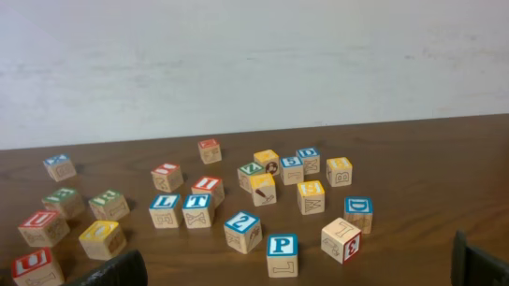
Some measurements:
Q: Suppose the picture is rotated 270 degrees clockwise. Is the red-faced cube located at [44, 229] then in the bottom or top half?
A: bottom
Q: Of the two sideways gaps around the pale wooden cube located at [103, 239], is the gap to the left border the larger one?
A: no
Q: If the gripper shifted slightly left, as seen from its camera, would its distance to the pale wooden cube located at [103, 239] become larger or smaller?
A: smaller
